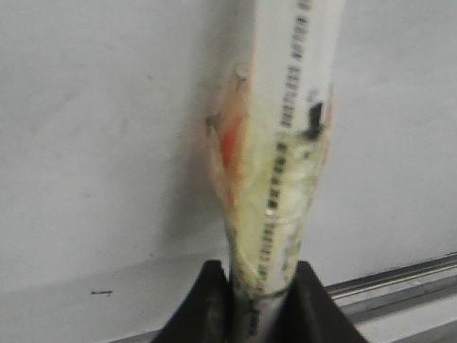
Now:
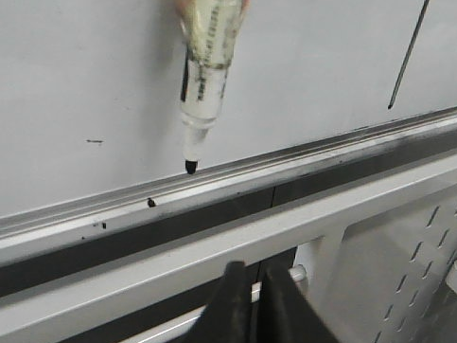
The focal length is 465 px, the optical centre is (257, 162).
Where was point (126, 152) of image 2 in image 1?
[143, 300]
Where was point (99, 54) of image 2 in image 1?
[115, 201]
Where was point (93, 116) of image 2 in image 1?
[100, 268]
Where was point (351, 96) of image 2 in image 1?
[456, 220]
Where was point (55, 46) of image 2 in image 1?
[48, 198]
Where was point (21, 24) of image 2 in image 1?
out of view
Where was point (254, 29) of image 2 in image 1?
[343, 158]
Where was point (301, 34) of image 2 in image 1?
[406, 159]
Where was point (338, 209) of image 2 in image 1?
[409, 333]
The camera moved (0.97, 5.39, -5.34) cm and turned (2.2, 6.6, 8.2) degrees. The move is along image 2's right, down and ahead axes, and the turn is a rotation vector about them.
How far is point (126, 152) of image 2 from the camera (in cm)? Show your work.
Same point in image 1: (143, 300)
Lens distortion: small
Without the rotation = (143, 300) rotated by (-2.2, -6.6, -8.2) degrees = (106, 344)
Shift in y = 344 - 152 = 192 px
Pixels from centre = 344 - 162 = 182 px
Depth = (focal length * move down - pixels from centre * move ahead) / shift = (465 * 5.39 - 182 * (-5.34)) / 192 = (2506.35 - (-971.88)) / 192 = 3478.23 / 192 = 18.1 cm
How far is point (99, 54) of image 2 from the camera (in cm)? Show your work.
Same point in image 1: (115, 201)
Lens distortion: small
Without the rotation = (115, 201) rotated by (-2.2, -6.6, -8.2) degrees = (62, 246)
Shift in y = 246 - 54 = 192 px
Pixels from centre = 246 - 162 = 84 px
Depth = (focal length * move down - pixels from centre * move ahead) / shift = (465 * 5.39 - 84 * (-5.34)) / 192 = (2506.35 - (-448.56)) / 192 = 2954.91 / 192 = 15.4 cm
